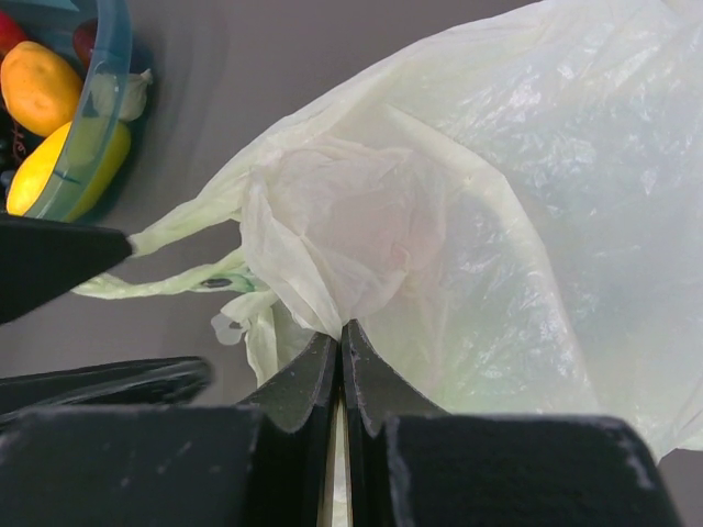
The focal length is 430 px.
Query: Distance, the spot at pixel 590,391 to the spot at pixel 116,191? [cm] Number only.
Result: 42.1
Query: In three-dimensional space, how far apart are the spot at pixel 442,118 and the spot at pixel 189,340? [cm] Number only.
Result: 26.8
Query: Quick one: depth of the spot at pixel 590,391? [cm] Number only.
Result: 25.8
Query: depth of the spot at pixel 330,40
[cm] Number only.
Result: 35.5
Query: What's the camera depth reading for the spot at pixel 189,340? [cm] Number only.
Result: 36.6
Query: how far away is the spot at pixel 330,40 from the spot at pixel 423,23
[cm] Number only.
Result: 7.7
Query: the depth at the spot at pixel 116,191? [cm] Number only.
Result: 40.4
